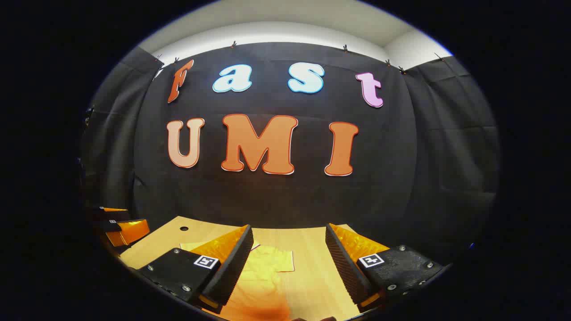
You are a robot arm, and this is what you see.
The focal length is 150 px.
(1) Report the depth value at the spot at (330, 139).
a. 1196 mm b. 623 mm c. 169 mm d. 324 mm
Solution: b
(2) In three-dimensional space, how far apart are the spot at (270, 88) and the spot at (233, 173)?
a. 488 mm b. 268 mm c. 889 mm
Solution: a
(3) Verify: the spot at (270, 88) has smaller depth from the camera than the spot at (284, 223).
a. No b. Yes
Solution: b
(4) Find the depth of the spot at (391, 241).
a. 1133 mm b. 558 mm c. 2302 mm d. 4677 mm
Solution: b
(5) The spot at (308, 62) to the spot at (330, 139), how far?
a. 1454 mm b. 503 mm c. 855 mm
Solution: b
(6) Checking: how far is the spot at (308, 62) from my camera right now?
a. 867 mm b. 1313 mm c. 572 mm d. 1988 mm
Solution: c
